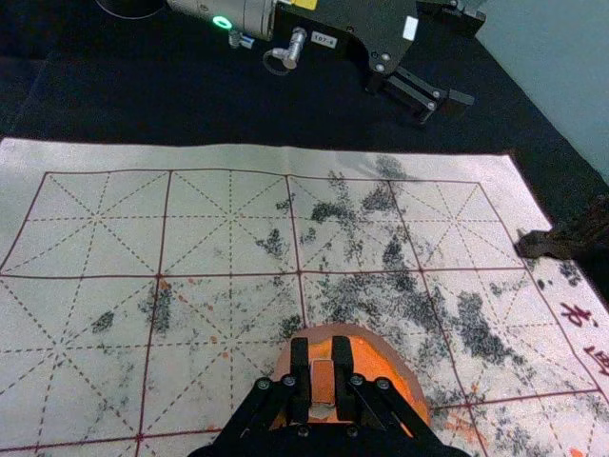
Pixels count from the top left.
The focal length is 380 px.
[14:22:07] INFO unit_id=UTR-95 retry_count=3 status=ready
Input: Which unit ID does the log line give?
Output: UTR-95
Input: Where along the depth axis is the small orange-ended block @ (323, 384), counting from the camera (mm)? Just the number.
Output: 149
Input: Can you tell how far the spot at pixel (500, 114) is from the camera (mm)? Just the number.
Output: 460
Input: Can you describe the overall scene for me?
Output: A pale sheet printed with dark red grid squares and dashed guide lines lies on a dark surface, with black smudges scattered over it. In the foreground, a black gripper holds a small orange piece above a rounded orange item. Another piece of robotic equipment reaches in from the top.
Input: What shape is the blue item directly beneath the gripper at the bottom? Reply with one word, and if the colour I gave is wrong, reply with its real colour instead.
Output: Orange
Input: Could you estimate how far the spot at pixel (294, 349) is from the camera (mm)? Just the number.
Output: 157
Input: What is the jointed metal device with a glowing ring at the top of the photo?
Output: A robot arm with a gripper
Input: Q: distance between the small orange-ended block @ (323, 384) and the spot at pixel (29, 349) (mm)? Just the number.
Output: 182
